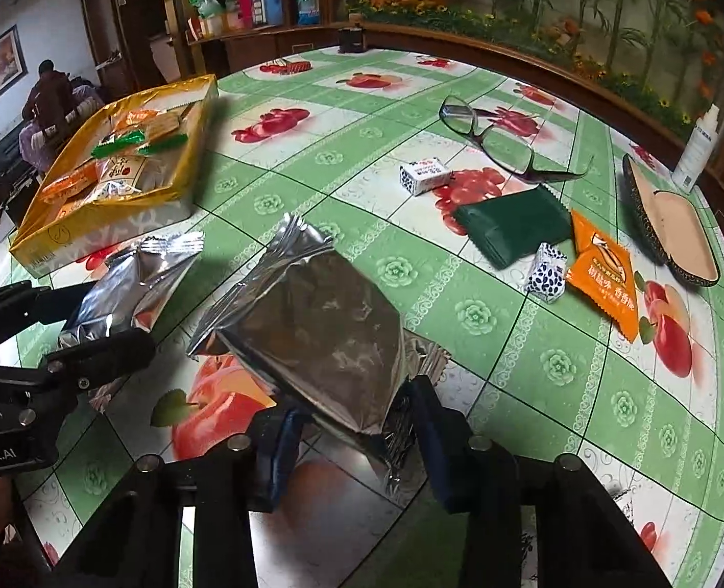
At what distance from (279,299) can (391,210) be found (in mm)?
127

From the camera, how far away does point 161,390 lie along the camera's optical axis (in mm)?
126

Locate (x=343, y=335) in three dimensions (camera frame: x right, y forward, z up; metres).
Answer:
(-0.006, 0.097, -0.013)

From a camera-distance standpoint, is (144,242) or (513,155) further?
(513,155)

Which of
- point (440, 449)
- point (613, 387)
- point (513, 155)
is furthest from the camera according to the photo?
point (513, 155)

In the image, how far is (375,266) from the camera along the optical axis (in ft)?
0.56

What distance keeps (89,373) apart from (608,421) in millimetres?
235

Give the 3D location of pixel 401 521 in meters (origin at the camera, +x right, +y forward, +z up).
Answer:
(0.016, 0.098, -0.088)

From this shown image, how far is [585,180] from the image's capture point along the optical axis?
0.788ft

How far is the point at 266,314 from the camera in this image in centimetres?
8.7

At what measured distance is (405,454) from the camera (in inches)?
4.40

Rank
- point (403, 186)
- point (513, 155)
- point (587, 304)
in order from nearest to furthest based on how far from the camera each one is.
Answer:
point (587, 304) < point (403, 186) < point (513, 155)

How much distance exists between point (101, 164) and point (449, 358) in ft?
1.03

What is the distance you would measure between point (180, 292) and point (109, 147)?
0.16 meters

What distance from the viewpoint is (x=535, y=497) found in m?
0.06

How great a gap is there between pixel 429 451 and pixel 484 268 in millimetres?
118

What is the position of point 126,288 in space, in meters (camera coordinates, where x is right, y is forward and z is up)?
(-0.108, 0.115, 0.003)

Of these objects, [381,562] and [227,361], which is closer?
[381,562]

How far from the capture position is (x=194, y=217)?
198mm

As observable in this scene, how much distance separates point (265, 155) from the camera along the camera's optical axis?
0.24 metres

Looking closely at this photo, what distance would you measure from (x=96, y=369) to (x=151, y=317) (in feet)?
0.13

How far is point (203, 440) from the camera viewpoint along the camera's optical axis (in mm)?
114
